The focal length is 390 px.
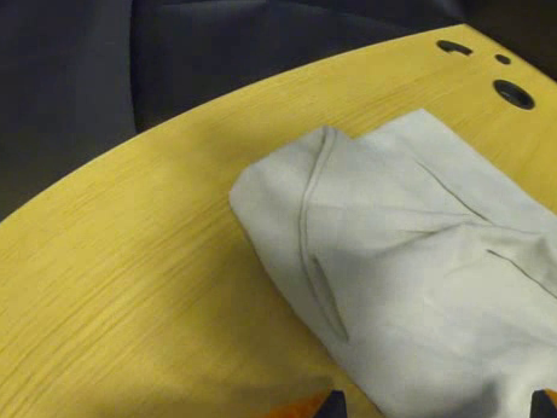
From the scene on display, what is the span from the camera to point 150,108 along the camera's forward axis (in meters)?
0.55

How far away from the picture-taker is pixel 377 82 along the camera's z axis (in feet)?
1.02

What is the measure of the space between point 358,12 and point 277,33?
0.12 metres

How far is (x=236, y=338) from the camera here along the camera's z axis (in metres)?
0.17

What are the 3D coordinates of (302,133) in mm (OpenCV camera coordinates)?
(14, -56, 255)

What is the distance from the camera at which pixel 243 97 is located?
27.2cm

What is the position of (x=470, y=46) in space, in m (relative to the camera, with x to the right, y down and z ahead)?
(0.226, -0.247, 0.416)

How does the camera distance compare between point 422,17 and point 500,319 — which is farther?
point 422,17

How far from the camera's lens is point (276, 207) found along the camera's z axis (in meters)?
0.21

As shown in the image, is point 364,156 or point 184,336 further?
point 364,156

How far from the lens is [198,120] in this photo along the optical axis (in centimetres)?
25.2

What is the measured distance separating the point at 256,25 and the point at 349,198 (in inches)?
16.37

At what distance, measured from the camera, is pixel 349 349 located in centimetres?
16.3

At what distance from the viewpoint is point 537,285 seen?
0.19 m

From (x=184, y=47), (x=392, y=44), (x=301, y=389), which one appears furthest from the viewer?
(x=184, y=47)

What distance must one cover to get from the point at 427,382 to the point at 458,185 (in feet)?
0.51

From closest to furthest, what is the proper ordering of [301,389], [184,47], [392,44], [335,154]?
[301,389], [335,154], [392,44], [184,47]

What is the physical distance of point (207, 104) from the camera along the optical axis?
0.26m

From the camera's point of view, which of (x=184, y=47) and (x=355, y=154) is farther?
(x=184, y=47)

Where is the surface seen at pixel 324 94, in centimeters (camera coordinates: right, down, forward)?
(3.0, -9.9, 28.8)

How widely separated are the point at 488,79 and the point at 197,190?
1.134ft

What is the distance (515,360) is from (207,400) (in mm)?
151

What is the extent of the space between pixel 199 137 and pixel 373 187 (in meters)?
0.12
